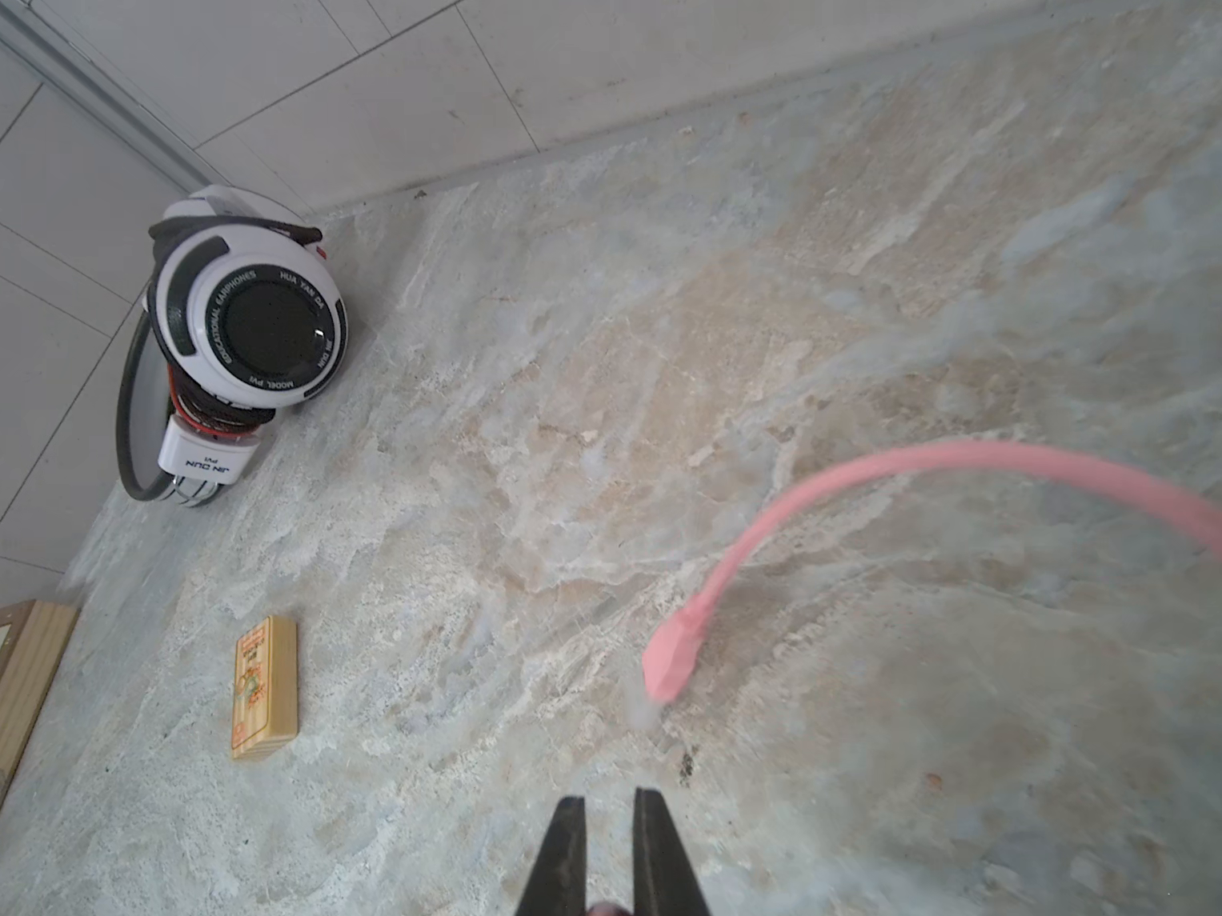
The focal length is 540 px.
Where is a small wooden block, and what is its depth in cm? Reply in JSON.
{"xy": [264, 722], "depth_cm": 24.9}
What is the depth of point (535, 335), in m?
0.277
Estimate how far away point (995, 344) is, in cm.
16.6
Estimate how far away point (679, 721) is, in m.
0.172
